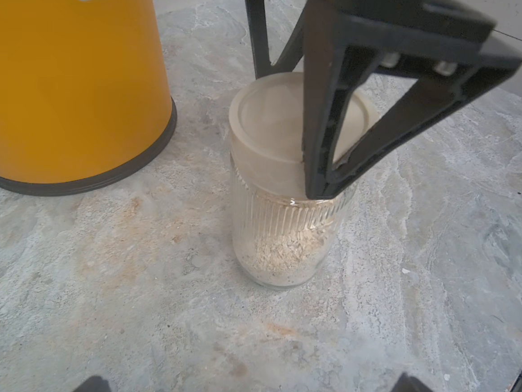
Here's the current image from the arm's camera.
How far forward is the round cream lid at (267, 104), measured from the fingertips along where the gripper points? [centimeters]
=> 10.6
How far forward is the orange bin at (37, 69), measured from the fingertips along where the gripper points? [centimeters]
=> 18.4
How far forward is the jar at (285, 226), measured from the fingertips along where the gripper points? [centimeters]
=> 9.4
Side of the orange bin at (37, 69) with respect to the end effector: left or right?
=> left
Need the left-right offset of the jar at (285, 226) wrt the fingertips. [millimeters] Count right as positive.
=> 18
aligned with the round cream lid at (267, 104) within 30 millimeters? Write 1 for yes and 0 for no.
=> 0
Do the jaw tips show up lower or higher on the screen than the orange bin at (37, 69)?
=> lower
